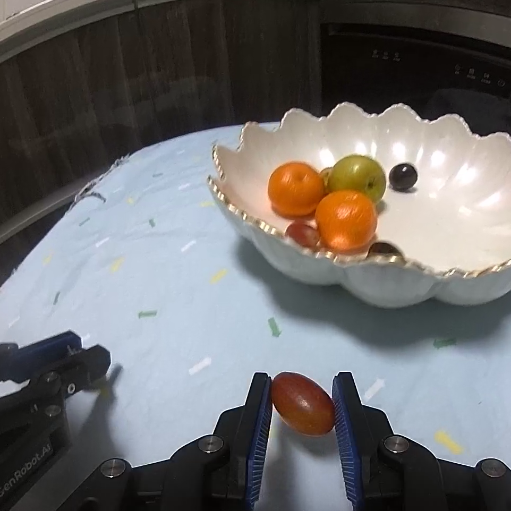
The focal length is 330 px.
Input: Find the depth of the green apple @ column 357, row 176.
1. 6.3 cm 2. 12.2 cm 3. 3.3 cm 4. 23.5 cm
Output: 4.
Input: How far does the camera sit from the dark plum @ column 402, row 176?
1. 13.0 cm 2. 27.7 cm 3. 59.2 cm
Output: 2.
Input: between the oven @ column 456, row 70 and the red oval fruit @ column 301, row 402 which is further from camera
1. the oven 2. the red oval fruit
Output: 1.
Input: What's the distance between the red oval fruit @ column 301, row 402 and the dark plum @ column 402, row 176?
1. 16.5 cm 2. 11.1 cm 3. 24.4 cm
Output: 3.
